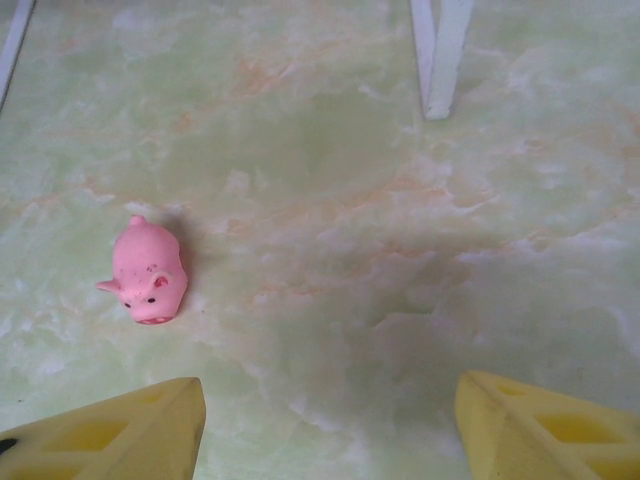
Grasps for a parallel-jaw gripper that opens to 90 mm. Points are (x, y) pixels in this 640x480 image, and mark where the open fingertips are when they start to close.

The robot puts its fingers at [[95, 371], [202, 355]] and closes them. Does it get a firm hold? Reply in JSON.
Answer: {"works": false, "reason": "misses"}

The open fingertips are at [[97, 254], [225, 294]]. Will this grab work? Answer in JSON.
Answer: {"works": true}

